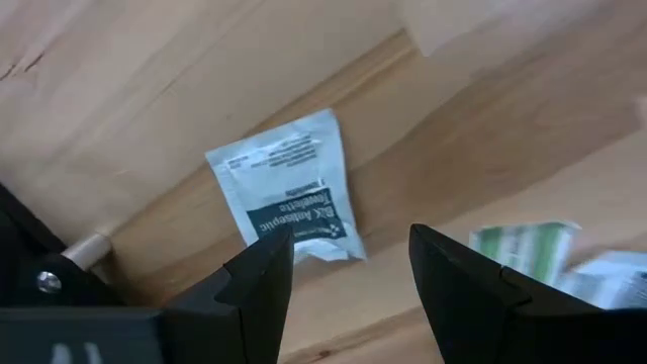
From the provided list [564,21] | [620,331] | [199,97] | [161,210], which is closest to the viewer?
[620,331]

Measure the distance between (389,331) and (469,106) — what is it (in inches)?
4.00

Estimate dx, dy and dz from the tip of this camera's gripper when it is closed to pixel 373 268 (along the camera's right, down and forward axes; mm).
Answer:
(9, 15, 24)

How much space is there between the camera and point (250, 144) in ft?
0.38

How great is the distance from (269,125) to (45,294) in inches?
4.52

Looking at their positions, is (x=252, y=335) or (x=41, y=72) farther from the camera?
(x=41, y=72)

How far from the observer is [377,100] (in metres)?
0.11

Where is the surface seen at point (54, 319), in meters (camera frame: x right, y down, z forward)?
(-0.028, 0.014, 0.033)

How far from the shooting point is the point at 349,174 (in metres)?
0.12

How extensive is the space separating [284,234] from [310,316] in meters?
0.07

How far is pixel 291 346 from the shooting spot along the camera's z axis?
0.517 ft

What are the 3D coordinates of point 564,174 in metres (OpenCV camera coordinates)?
(0.080, -0.003, 0.109)

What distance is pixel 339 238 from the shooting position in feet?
0.42

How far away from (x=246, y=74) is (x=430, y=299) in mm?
89

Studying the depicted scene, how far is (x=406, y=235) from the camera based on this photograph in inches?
4.93

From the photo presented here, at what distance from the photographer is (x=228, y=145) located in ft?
0.39

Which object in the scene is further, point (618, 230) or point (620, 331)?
point (618, 230)

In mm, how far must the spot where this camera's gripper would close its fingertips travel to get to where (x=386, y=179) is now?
25

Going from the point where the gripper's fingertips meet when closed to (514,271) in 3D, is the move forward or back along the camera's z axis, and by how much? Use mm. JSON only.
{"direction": "back", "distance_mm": 37}

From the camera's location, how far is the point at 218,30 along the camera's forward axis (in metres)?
0.10

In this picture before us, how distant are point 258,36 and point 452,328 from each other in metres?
0.10

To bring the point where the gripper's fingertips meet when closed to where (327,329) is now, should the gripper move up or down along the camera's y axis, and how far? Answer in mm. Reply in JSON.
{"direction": "down", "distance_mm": 47}

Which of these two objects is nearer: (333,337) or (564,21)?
(564,21)

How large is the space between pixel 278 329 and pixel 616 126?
0.389ft

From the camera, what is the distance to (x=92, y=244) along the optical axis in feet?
0.47

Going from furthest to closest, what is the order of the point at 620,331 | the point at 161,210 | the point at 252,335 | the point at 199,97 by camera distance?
the point at 161,210 > the point at 199,97 > the point at 252,335 > the point at 620,331

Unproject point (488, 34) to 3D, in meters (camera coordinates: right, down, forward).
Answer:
(0.048, -0.044, 0.095)
